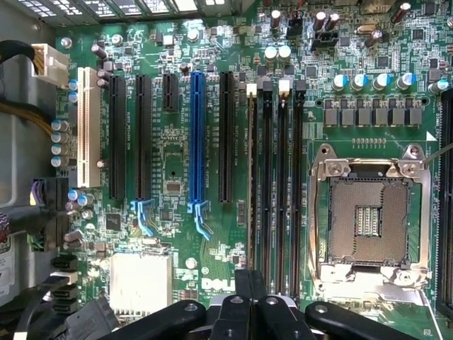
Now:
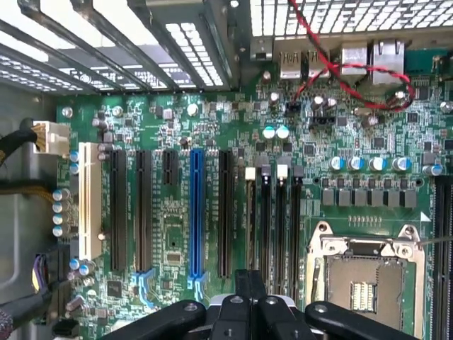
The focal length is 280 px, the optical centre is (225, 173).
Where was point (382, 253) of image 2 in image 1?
[387, 174]
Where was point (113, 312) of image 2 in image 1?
[112, 245]
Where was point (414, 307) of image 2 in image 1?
[420, 230]
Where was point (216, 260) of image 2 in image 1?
[216, 187]
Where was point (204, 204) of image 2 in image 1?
[204, 129]
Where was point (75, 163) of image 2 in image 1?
[74, 92]
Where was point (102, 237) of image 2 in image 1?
[101, 165]
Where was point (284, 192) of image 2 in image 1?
[286, 115]
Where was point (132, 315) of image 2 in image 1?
[131, 248]
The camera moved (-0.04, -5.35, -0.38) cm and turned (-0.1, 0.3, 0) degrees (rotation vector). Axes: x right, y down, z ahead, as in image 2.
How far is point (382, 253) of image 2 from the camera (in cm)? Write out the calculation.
Match in image 1: (387, 174)
Lens distortion: small
Without the rotation = (387, 174) rotated by (0.1, -0.3, 0) degrees = (385, 174)
Disparity in y = 174 − 253 = -79 px
Pixels from centre = 174 − 173 = 1 px
Depth = (focal length × move down − pixels from centre × move ahead) ÷ disparity = (280 × (-5.35) − 1 × (-0.38)) ÷ (-79) = (-1498 − (-0.38)) ÷ (-79) = -1497.62 ÷ (-79) = 19.0 cm
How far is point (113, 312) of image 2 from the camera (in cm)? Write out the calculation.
Match in image 1: (112, 245)
Lens distortion: small
Without the rotation = (112, 245) rotated by (0.1, -0.3, 0) degrees = (110, 245)
Disparity in y = 245 − 312 = -67 px
Pixels from centre = 245 − 173 = 72 px
Depth = (focal length × move down − pixels from centre × move ahead) ÷ disparity = (280 × (-5.35) − 72 × (-0.38)) ÷ (-67) = (-1498 − (-27.36)) ÷ (-67) = -1470.64 ÷ (-67) = 21.9 cm
